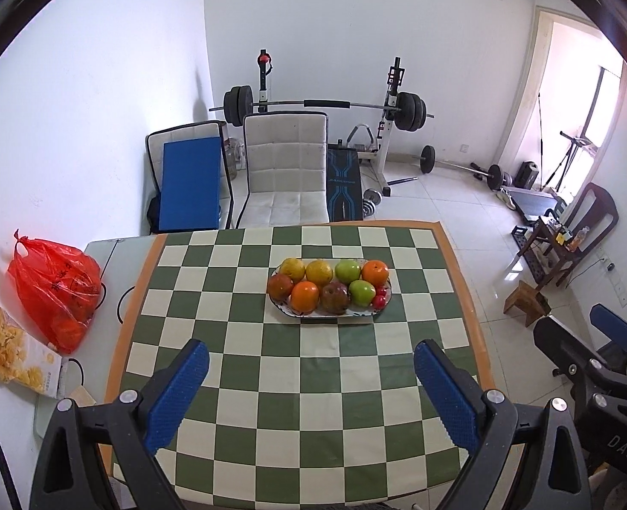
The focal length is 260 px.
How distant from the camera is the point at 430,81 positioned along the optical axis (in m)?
1.798

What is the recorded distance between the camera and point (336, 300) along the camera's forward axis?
513mm

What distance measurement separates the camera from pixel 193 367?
9.4cm

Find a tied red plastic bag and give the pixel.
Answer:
[54,292]

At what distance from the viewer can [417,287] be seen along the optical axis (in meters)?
0.611

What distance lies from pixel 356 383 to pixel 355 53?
2.252 m

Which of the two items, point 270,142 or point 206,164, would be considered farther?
point 270,142

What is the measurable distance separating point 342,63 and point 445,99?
1.027 m

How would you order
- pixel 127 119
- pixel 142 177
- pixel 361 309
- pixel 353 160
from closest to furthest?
pixel 361 309 → pixel 127 119 → pixel 142 177 → pixel 353 160

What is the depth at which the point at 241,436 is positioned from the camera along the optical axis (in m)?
0.379

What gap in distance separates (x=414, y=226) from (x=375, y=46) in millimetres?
1831

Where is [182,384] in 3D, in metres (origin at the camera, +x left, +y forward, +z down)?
(0.050, 0.082, 0.049)

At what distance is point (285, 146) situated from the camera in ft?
3.827

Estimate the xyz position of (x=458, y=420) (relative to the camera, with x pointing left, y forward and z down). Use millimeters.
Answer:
(-50, 66, 55)

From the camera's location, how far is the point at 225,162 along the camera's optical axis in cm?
118.7

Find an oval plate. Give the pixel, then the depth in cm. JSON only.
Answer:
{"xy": [283, 310], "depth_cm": 53.5}

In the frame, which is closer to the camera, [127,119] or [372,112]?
[127,119]

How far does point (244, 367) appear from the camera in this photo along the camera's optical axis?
47.1cm

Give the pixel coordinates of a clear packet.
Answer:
[14,354]

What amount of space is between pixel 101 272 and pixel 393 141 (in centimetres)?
251.1
